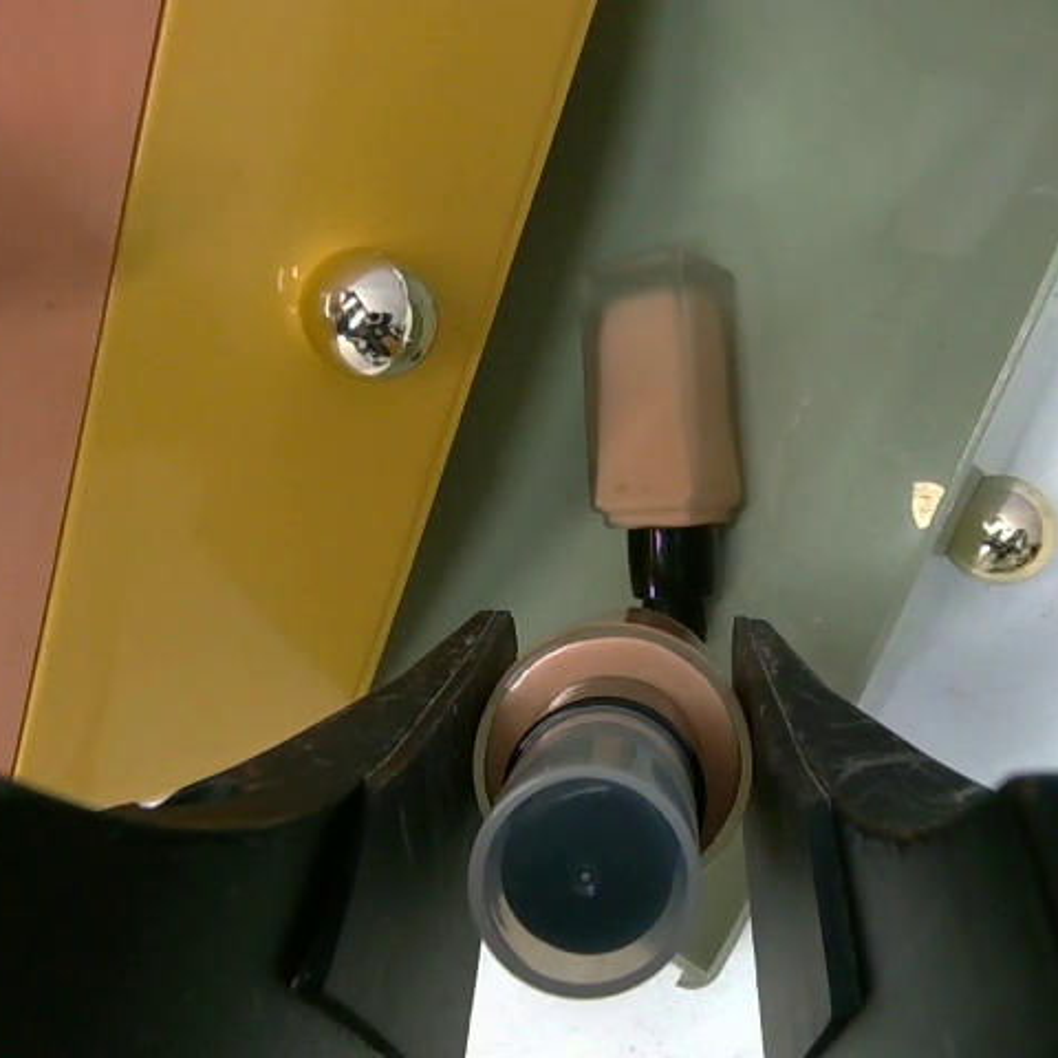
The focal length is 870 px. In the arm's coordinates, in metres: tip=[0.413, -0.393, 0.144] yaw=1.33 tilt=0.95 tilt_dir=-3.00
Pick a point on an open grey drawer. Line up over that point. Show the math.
Open grey drawer: pixel (893, 243)
Going straight down, the gripper lands at: (830, 585)
Gap right in the picture ≈ 0.020 m
Gap up in the picture ≈ 0.095 m
Picture right, in the arm's axes = (cos(yaw), sin(yaw)) = (cos(1.33), sin(1.33)) = (0.238, 0.971)
Picture up, in the arm's axes = (-sin(yaw), cos(yaw)) = (-0.971, 0.238)
Move = gap right · picture right + gap up · picture up = 0.020 · (0.238, 0.971) + 0.095 · (-0.971, 0.238) = (-0.087, 0.042) m
Target = tip + move = (0.413, -0.393) + (-0.087, 0.042) = (0.326, -0.351) m
Length of the move = √((-0.087)² + 0.042²) = 0.097 m
Lined up to begin with (within 0.02 m)? 0.097 ≥ 0.02, so no
